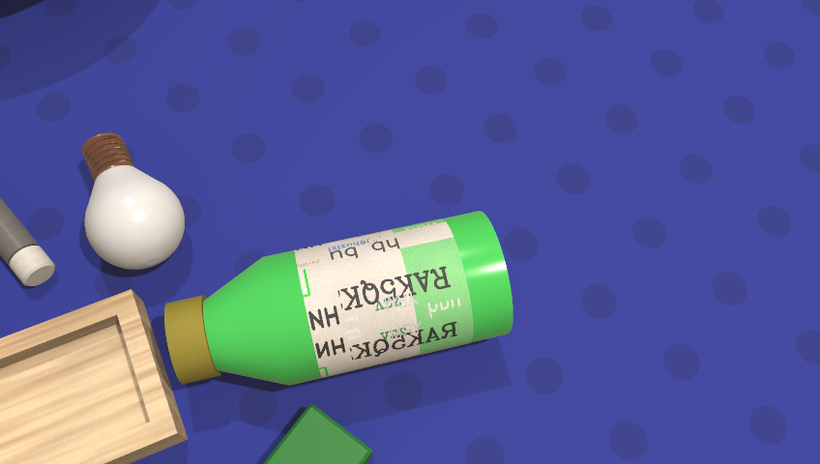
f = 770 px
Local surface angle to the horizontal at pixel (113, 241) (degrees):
47°
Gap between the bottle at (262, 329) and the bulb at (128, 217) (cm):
2.2 cm
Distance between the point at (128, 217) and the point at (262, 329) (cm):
7.0 cm
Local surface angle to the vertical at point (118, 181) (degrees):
58°
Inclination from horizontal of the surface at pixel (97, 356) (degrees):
0°
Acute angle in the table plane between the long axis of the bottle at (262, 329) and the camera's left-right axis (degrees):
14°
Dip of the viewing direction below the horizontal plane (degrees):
68°
